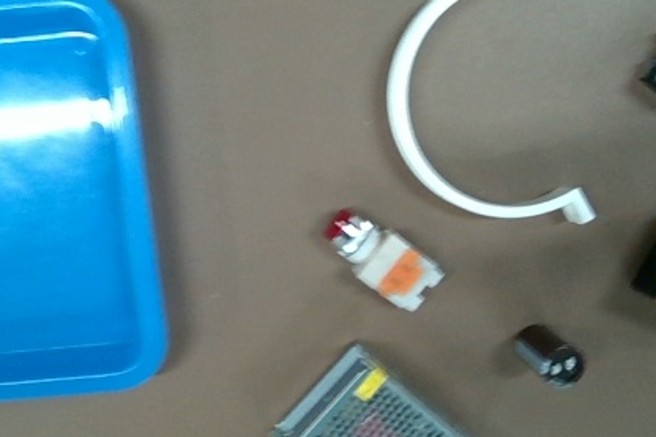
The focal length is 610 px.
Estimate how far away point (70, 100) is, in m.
0.41
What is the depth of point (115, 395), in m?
0.45
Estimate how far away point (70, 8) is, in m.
0.37
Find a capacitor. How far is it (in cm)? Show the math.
Location: (557, 362)
Edges: (520, 330), (578, 379)
Size in pixels = sqrt((578 - 520)**2 + (379 - 330)**2) = 76 px
Actual size ~ 5.3 cm
Depth = focal length * actual size / size in pixels = 610 * 5.3 / 76 = 42.5 cm
